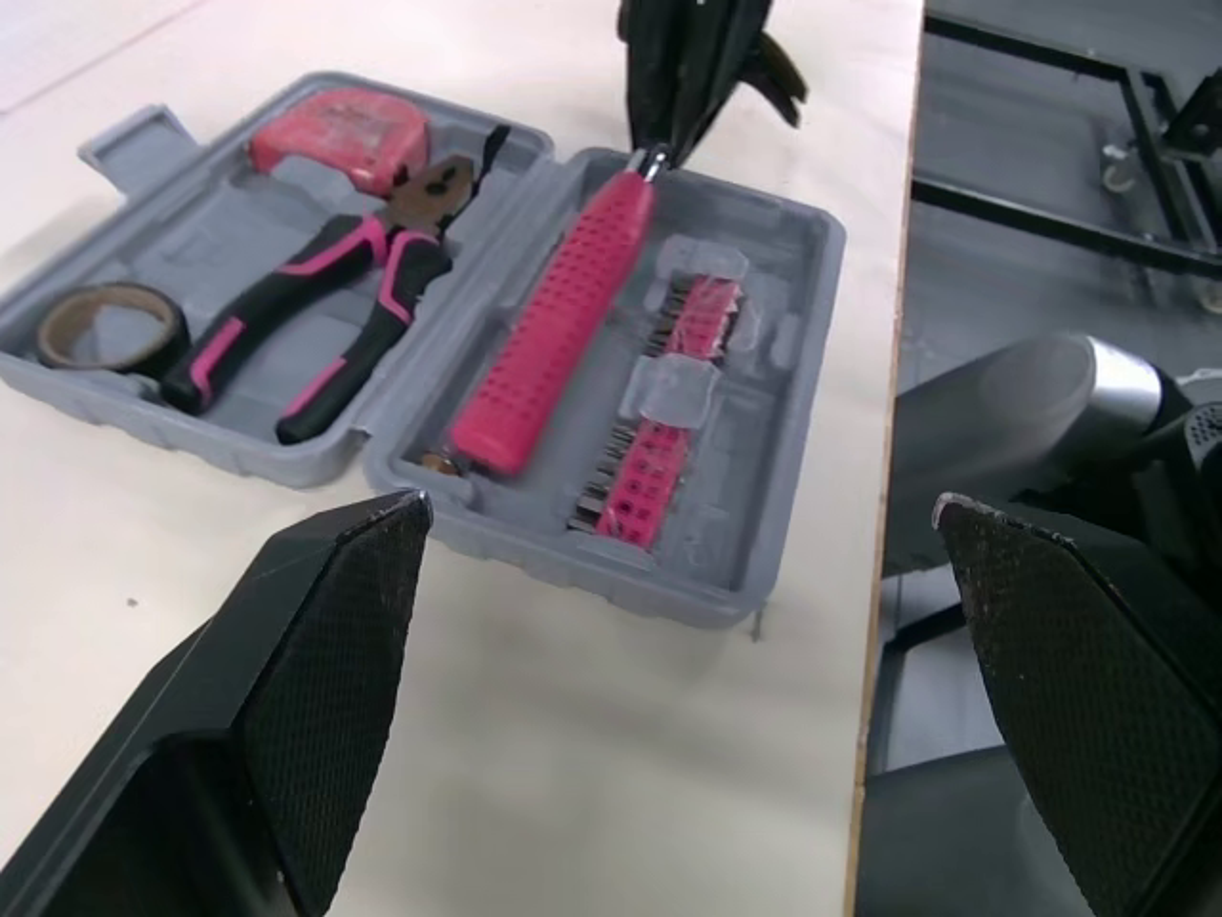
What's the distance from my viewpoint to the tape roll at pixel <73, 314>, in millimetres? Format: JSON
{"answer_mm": 232}
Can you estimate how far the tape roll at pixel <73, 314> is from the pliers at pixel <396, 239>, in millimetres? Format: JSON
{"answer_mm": 104}
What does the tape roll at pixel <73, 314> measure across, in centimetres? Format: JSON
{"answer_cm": 4.2}
